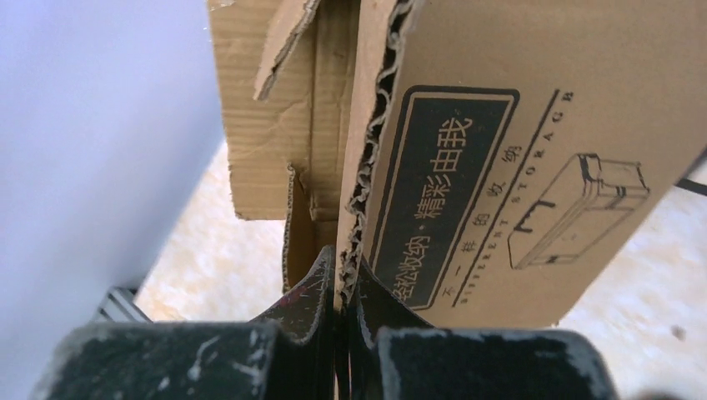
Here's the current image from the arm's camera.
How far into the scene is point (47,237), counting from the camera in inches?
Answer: 21.0
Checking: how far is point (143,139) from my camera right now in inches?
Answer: 23.3
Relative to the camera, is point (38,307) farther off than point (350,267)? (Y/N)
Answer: Y.
